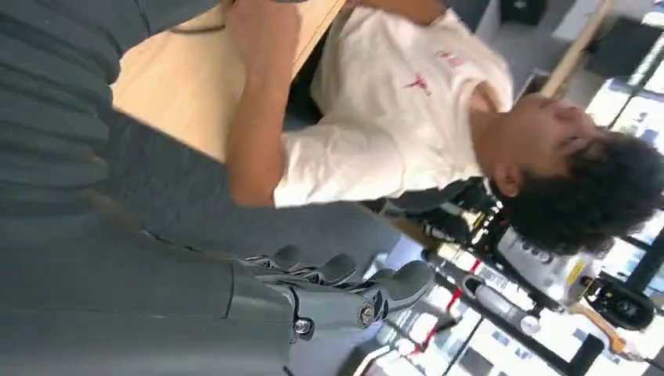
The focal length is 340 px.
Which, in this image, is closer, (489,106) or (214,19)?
(214,19)

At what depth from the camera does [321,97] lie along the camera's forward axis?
0.772 metres

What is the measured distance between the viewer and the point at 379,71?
28.08 inches

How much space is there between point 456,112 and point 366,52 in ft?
0.757

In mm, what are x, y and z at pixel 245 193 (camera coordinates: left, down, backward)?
(153, 5, -597)

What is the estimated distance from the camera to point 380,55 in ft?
2.409

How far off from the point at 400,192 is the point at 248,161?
0.970ft

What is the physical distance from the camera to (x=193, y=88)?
0.488 m

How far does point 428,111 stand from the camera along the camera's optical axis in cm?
68.0

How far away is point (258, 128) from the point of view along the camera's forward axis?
547 mm

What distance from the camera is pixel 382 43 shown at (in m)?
0.754

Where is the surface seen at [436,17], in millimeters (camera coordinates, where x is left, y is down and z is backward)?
(-283, -470, -915)

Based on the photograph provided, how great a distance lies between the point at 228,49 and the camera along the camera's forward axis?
498 millimetres

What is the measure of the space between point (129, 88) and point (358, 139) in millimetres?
375

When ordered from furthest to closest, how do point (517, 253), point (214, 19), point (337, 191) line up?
point (517, 253) → point (337, 191) → point (214, 19)

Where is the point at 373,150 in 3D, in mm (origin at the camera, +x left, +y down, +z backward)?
(-75, -73, -630)

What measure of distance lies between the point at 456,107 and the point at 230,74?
1.494ft

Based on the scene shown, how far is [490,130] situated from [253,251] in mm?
1752

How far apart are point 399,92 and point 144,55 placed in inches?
18.16

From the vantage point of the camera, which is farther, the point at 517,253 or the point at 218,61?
the point at 517,253

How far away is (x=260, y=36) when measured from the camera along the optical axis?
0.453m

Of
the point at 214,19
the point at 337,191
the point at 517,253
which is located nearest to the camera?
the point at 214,19
